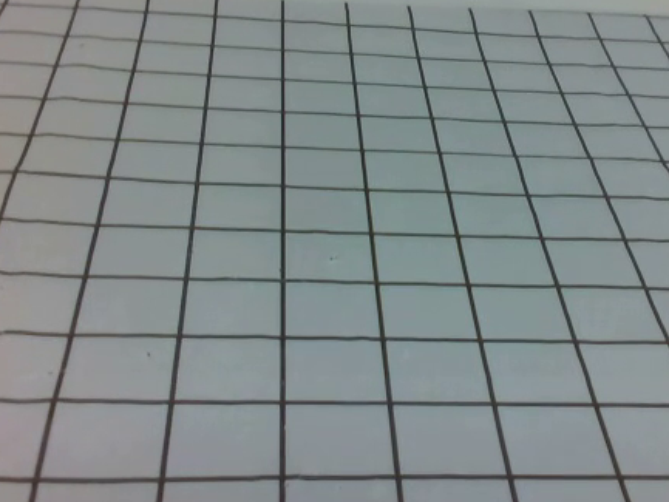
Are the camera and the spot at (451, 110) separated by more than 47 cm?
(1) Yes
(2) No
1
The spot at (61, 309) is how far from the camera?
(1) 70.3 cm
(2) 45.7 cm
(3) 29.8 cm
2
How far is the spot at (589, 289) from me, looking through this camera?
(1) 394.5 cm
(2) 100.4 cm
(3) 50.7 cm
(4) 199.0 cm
3
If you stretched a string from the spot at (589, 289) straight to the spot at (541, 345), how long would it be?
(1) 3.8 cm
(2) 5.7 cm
2
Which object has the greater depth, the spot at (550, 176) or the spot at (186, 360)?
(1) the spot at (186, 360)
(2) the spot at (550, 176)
2
